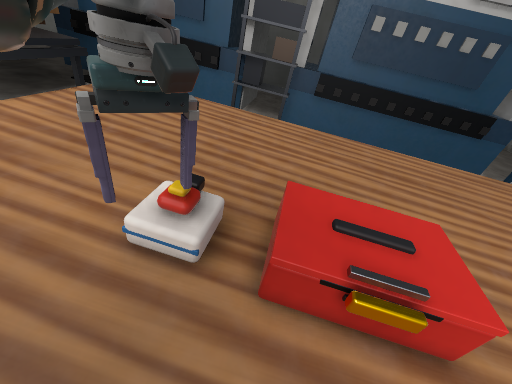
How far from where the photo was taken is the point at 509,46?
284.8cm

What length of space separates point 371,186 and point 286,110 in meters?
3.20

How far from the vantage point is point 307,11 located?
2.82 meters

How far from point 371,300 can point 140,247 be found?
0.35 metres

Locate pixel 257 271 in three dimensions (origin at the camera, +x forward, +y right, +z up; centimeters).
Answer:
(39.7, 0.3, -13.6)

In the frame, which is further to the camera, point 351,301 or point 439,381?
point 439,381

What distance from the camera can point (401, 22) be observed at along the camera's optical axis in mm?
2886

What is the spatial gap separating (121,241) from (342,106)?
12.122 feet

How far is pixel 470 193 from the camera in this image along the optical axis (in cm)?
86.1

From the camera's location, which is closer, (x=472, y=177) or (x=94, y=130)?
(x=94, y=130)

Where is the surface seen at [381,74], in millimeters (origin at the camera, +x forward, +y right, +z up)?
(3280, 1775, 1662)

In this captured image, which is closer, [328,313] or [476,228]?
[328,313]

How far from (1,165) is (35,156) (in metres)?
0.06

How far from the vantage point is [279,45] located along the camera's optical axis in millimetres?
3150

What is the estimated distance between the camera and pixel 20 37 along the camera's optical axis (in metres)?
0.08

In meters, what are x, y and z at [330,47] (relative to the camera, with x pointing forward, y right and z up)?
(3.243, 1.042, 2.021)

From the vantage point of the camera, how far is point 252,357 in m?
0.29

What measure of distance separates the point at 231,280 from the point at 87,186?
363mm

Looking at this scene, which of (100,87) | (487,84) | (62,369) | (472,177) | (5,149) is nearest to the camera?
(100,87)

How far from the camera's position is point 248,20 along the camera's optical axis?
322.6cm

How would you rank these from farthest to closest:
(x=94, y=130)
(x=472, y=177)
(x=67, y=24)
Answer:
(x=67, y=24)
(x=472, y=177)
(x=94, y=130)

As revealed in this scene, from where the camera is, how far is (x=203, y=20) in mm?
3378

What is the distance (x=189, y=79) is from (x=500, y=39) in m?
4.36
